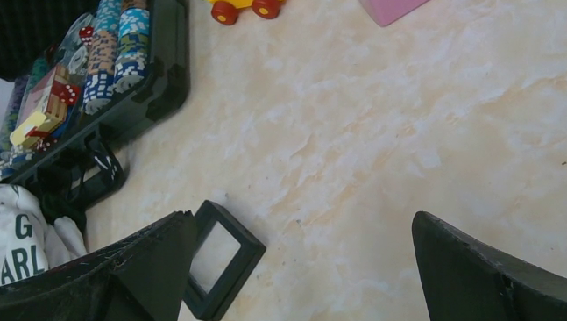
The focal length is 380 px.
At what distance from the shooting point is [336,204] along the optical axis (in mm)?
271

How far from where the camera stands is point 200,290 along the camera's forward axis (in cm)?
30.6

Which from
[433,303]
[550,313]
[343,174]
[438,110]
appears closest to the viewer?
[550,313]

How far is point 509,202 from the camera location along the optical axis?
0.205 meters

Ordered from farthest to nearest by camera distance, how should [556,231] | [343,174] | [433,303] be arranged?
[343,174], [556,231], [433,303]

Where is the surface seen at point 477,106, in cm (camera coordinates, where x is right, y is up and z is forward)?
(12.5, 3.5, 23.7)

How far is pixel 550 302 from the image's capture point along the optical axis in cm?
6.3

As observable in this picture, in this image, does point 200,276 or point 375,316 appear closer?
point 375,316

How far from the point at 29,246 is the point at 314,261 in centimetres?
29.8

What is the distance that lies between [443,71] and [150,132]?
332 millimetres

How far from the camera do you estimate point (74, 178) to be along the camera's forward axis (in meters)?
0.468

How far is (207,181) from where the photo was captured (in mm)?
363

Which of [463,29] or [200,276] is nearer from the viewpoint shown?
[463,29]

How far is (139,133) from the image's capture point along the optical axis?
466 millimetres

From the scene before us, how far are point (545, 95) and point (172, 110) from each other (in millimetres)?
351

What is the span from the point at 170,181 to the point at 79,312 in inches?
12.93

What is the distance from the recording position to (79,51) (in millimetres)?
501

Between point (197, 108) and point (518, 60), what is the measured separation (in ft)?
1.002

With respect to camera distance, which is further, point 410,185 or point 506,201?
point 410,185

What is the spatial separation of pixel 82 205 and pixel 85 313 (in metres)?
0.428

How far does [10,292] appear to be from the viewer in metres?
0.076

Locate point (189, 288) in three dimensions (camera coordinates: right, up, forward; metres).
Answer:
(-0.074, -0.101, 0.304)

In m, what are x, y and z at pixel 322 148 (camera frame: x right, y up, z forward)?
(0.031, 0.009, 0.297)
